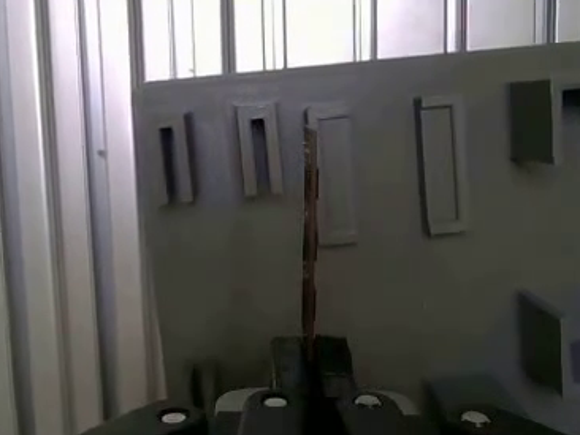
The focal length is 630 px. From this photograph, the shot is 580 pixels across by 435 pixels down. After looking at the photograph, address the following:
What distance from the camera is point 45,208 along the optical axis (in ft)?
0.89

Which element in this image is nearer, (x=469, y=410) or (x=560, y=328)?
(x=469, y=410)

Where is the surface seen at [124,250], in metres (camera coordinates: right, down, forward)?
(-0.074, 0.015, 0.276)

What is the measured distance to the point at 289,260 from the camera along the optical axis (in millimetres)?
273

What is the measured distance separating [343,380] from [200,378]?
14.9 centimetres

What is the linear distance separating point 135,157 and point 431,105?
0.13m

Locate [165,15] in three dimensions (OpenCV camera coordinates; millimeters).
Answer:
(-53, -86, 260)

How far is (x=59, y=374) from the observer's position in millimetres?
283

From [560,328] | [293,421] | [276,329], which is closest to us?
[293,421]

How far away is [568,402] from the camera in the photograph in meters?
0.29

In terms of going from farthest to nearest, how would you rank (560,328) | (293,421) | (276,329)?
1. (276,329)
2. (560,328)
3. (293,421)

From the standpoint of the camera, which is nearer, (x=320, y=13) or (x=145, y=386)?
(x=320, y=13)

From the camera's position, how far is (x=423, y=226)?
27.5 centimetres

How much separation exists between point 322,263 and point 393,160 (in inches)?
2.12

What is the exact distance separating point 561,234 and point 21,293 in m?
0.24

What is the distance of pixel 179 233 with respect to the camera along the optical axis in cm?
26.8

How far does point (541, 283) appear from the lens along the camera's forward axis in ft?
0.93

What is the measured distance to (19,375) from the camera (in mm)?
283

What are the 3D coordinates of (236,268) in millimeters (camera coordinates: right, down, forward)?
(-23, 22, 272)

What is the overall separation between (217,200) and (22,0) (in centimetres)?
11.8

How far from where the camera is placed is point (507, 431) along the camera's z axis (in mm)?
113

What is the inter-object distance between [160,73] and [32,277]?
0.352ft

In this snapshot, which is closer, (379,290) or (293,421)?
(293,421)
